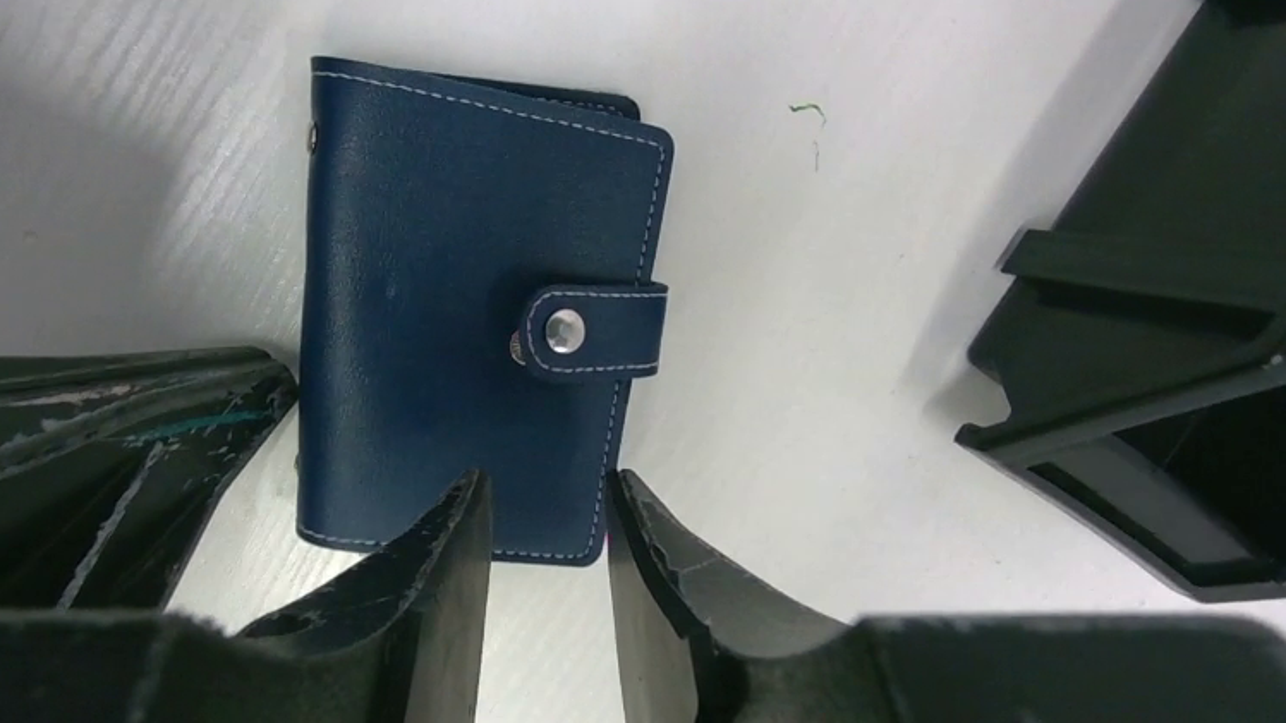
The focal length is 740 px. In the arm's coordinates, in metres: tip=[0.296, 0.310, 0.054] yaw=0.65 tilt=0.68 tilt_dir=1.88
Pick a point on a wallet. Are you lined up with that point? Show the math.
Wallet: at (485, 327)
Spot straight below the gripper: (519, 446)
Error right in the image ~ -0.007 m
Error up in the image ~ 0.028 m
Image right, in the arm's axes = (cos(yaw), sin(yaw)) = (cos(0.65), sin(0.65)) = (0.796, 0.605)
Image up, in the arm's axes = (-sin(yaw), cos(yaw)) = (-0.605, 0.796)
Move = error right * image right + error up * image up = -0.007 * (0.796, 0.605) + 0.028 * (-0.605, 0.796) = (-0.023, 0.018) m
Goal = tip + move = (0.296, 0.310) + (-0.023, 0.018) = (0.273, 0.328) m
Length of the move = sqrt((-0.023)**2 + 0.018**2) = 0.029 m
Lined up (within 0.02 m)? 0.029 >= 0.02, so no
